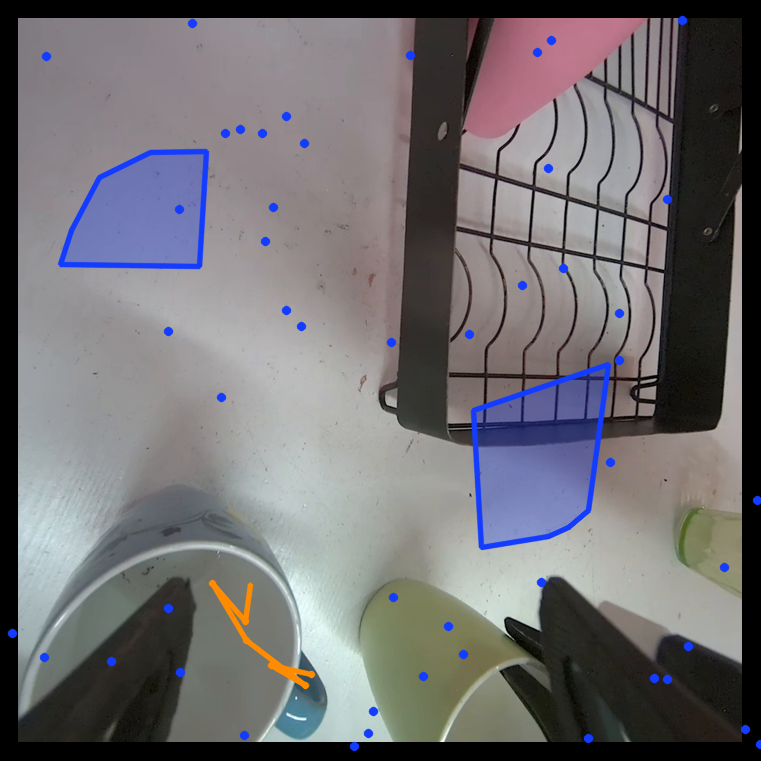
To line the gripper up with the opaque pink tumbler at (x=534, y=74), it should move 9 centimetres to the right and 12 centimetres up.
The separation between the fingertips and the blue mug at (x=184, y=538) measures 7 centimetres.
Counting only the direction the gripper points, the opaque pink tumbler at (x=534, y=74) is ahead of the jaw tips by 19 centimetres.
